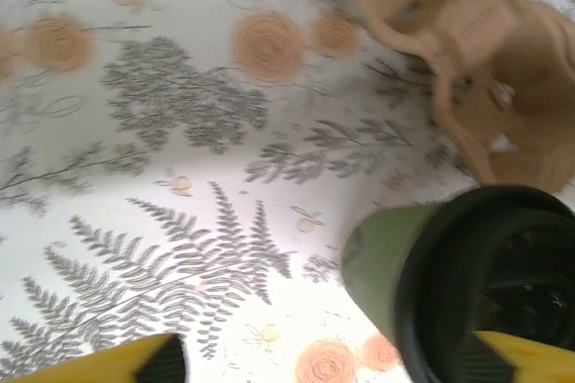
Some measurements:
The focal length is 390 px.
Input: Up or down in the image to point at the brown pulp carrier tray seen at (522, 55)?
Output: up
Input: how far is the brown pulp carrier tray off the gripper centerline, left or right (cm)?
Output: right 12.4
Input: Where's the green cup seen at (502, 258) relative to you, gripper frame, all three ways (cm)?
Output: right 6.0; up 0.1; forward 3.9
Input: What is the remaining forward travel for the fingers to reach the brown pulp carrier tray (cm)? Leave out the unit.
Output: 18.5
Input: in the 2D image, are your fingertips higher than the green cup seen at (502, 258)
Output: no
